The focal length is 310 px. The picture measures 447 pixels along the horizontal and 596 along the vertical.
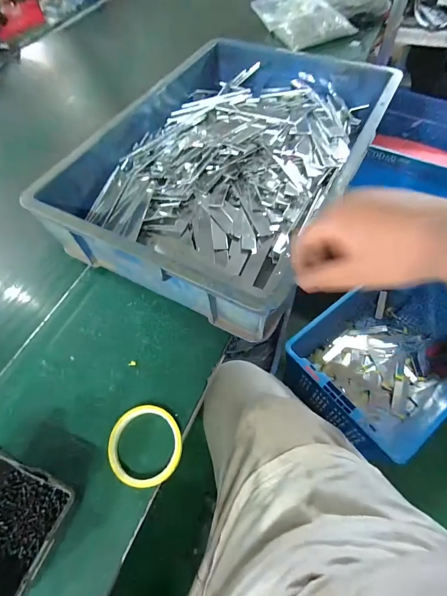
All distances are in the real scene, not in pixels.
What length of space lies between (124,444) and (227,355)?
893 mm

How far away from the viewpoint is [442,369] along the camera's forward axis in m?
1.149

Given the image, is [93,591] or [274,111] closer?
[93,591]

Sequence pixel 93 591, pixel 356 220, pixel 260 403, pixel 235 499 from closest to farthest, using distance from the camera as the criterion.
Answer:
1. pixel 356 220
2. pixel 93 591
3. pixel 235 499
4. pixel 260 403

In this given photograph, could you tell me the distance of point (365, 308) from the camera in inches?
49.23

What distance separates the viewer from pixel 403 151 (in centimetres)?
127.1

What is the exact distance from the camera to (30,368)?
1.534ft

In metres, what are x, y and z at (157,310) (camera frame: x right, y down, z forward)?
(-0.108, 0.020, 0.510)

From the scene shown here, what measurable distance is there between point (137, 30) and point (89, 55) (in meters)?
0.206

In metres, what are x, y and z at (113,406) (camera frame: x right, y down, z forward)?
(-0.150, 0.149, 0.431)

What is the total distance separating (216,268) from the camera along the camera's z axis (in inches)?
20.84

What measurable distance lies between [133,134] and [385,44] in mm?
1049

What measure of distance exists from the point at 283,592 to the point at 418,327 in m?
1.134

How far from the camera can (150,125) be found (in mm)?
641

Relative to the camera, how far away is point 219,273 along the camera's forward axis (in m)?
0.524

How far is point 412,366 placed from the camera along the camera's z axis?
114.4 cm

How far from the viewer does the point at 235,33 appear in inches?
46.89

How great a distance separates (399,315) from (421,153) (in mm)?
642

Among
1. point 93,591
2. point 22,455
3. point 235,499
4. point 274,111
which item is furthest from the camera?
point 274,111

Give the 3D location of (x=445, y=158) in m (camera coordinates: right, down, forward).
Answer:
(0.841, -0.530, 1.191)

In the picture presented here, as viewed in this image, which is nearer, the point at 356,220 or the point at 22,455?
the point at 356,220

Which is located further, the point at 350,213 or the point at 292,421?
the point at 292,421

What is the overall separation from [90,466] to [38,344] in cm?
20.7
